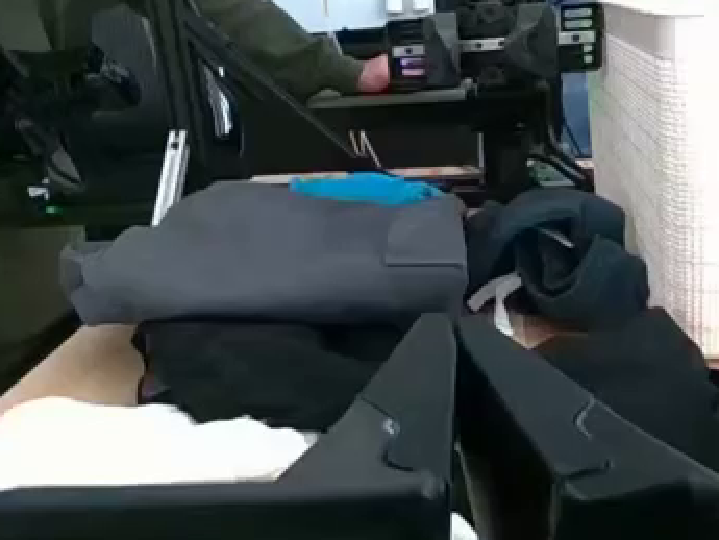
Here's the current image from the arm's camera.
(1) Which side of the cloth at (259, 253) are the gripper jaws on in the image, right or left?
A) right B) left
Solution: A
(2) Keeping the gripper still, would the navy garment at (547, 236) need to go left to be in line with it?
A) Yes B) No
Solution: A
